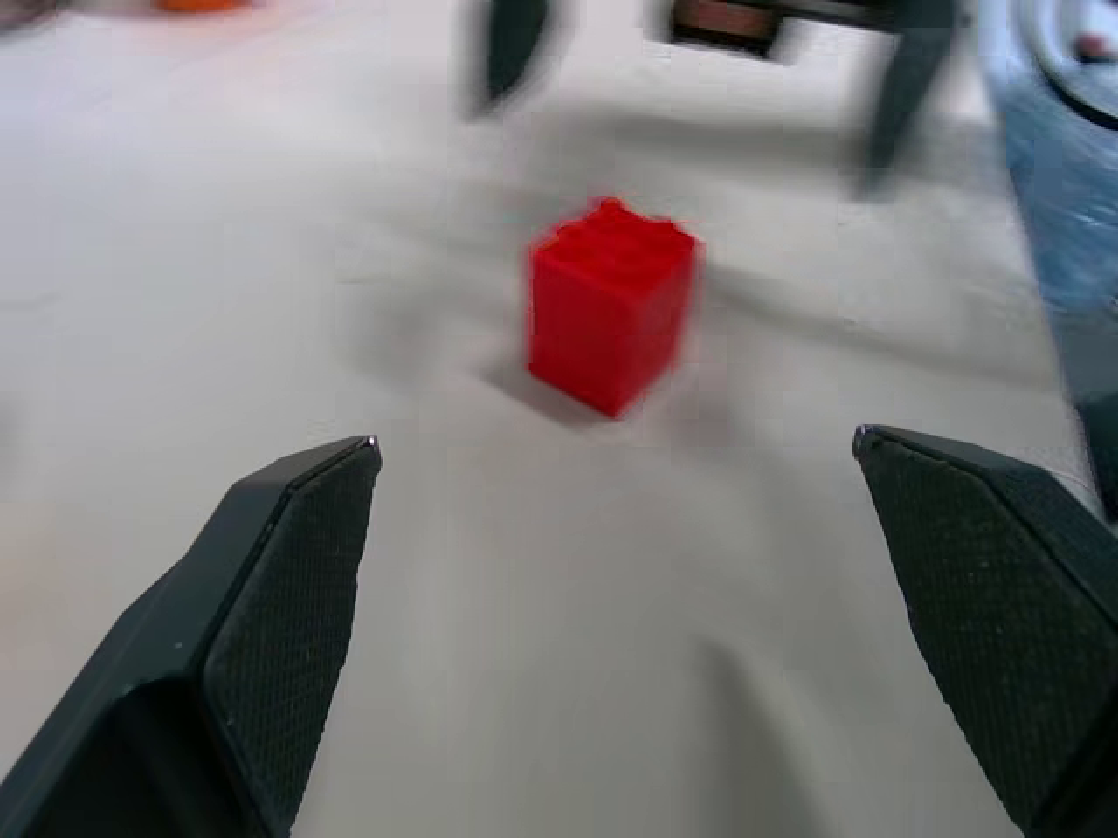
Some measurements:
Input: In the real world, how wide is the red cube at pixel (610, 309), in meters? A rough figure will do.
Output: 0.04 m
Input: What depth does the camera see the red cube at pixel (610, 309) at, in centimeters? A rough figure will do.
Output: 15 cm
